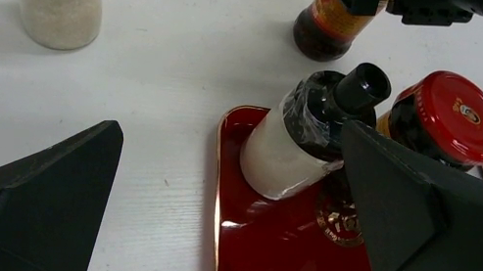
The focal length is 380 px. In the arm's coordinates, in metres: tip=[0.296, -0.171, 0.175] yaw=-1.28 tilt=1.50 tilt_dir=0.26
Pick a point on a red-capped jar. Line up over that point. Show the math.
Red-capped jar: at (443, 118)
Going straight down, the gripper lands at: (155, 231)
Error right in the picture: about 0.121 m
Error up in the picture: about 0.030 m
Picture right, in the arm's axes = (cos(yaw), sin(yaw)) = (cos(-1.28), sin(-1.28)) = (0.287, -0.958)
Picture up, in the arm's axes = (-sin(yaw), cos(yaw)) = (0.958, 0.287)
Move = error right * picture right + error up * picture up = 0.121 * (0.287, -0.958) + 0.030 * (0.958, 0.287) = (0.063, -0.107) m
New position = tip + move = (0.296, -0.171) + (0.063, -0.107) = (0.359, -0.278) m
Length of the move = sqrt(0.063^2 + (-0.107)^2) = 0.124 m
Already lined up (within 0.02 m)? 0.124 >= 0.02, so no
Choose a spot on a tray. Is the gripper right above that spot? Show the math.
Tray: at (291, 257)
Going straight down, the gripper lands at: (155, 231)
Error right in the picture: about 0.107 m
Error up in the picture: about -0.011 m
Picture right, in the arm's axes = (cos(yaw), sin(yaw)) = (cos(-1.28), sin(-1.28)) = (0.287, -0.958)
Picture up, in the arm's axes = (-sin(yaw), cos(yaw)) = (0.958, 0.287)
Move = error right * picture right + error up * picture up = 0.107 * (0.287, -0.958) + (-0.011) * (0.958, 0.287) = (0.020, -0.106) m
New position = tip + move = (0.296, -0.171) + (0.020, -0.106) = (0.316, -0.277) m
Length of the move = sqrt(0.020^2 + (-0.106)^2) = 0.108 m
Lined up (within 0.02 m)? 0.108 >= 0.02, so no
